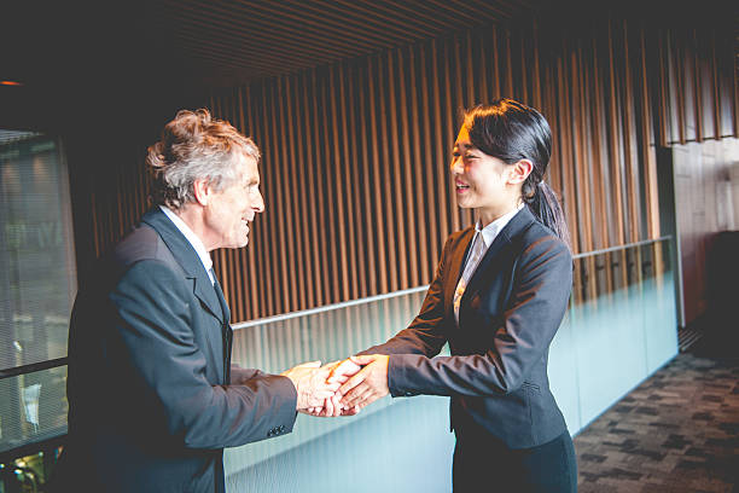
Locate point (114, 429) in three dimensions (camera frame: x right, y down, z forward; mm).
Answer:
(-530, 380, 1228)

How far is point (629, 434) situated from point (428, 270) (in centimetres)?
236

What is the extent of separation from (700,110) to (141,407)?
596 cm

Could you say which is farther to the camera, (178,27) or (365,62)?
(365,62)

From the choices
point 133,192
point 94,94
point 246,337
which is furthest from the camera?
point 133,192

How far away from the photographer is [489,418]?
1.50m

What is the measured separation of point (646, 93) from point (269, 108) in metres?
3.92

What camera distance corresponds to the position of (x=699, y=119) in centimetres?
557

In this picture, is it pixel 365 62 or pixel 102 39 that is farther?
pixel 365 62

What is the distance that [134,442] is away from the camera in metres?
1.24

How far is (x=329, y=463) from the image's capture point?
242 cm

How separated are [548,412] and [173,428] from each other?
0.91 metres

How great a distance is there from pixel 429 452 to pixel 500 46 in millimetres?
3721

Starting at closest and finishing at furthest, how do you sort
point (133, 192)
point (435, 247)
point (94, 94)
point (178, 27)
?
point (178, 27) → point (435, 247) → point (94, 94) → point (133, 192)

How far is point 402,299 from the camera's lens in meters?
2.97

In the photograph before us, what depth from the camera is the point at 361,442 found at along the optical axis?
2553 mm

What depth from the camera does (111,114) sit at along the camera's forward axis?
767 centimetres

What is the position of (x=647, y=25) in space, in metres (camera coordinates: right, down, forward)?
(2.55, -2.02, 5.41)

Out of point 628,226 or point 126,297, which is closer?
point 126,297

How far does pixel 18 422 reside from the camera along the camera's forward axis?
159 cm

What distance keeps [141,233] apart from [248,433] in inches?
19.3

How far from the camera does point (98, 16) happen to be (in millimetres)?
4465

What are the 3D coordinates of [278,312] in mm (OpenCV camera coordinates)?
(-1050, 758, 6809)
